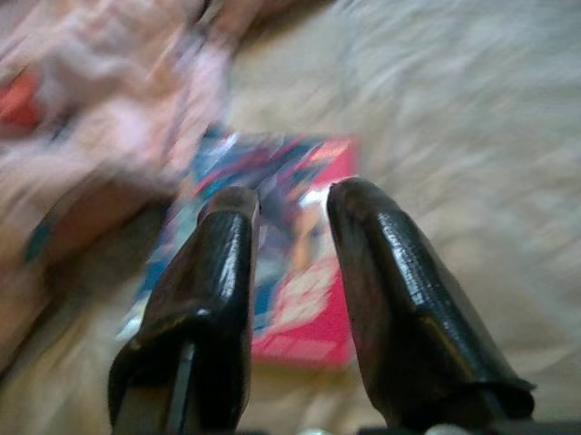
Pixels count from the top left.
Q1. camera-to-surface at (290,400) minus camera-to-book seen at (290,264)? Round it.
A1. -4 centimetres.

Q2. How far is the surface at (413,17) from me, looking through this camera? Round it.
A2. 50 centimetres.

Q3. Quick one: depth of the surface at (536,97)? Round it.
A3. 35 centimetres.

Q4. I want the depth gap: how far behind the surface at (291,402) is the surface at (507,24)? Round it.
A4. 25 centimetres.

